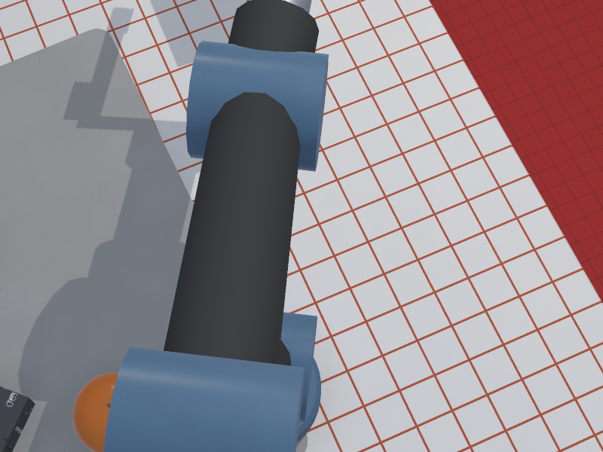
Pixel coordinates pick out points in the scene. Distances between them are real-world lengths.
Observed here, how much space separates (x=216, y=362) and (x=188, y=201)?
47.5 cm

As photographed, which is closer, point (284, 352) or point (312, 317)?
point (284, 352)

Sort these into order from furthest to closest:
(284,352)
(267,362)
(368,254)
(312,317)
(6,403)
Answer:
1. (368,254)
2. (6,403)
3. (312,317)
4. (284,352)
5. (267,362)

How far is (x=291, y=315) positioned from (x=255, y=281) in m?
0.230

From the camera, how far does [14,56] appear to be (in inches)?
41.39

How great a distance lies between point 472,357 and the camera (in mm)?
940

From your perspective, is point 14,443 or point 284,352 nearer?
point 284,352

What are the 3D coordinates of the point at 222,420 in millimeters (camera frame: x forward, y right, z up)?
(503, -37, -93)

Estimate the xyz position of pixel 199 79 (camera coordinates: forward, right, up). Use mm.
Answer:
(710, -68, 98)

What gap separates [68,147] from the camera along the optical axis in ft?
3.322

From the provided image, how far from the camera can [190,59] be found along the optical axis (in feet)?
3.448

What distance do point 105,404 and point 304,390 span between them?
0.590 ft

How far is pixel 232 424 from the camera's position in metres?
0.503

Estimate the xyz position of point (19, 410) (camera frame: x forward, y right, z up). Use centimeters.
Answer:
(89.1, -23.7, -15.5)

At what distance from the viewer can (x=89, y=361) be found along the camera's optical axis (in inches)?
36.79

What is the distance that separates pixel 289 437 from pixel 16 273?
0.532m

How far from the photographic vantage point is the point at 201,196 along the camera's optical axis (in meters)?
0.646

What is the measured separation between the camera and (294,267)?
97.0cm

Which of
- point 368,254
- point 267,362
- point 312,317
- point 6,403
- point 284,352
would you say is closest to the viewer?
point 267,362

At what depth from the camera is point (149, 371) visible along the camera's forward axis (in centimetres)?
51.8

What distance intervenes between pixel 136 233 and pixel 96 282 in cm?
5.8

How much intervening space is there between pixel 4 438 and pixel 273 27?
41.4cm

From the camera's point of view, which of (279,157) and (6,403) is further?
(6,403)
